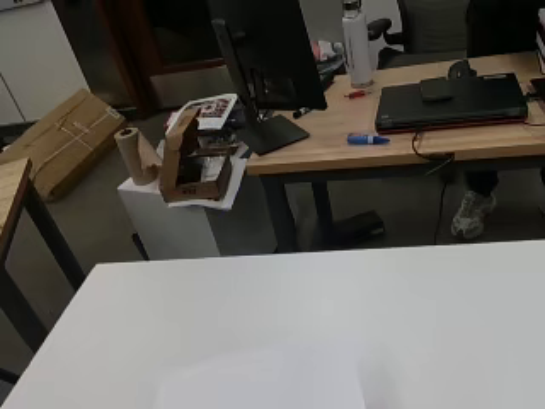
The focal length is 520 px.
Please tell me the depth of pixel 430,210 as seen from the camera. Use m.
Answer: 2.31
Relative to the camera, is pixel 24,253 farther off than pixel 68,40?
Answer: nope
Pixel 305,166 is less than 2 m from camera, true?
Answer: yep
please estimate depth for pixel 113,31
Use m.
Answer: 3.51
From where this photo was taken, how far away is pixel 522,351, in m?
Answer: 0.62
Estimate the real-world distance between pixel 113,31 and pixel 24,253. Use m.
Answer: 1.64
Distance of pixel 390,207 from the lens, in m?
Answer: 2.39
